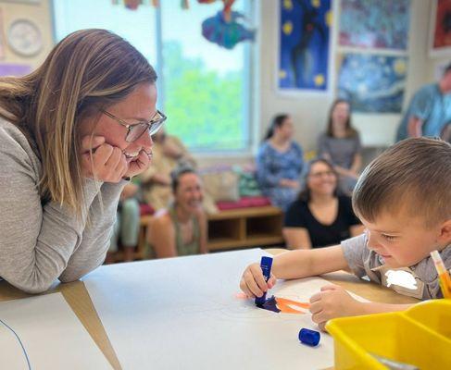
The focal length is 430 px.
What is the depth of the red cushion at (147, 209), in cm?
302.9
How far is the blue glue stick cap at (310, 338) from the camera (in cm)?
67.1
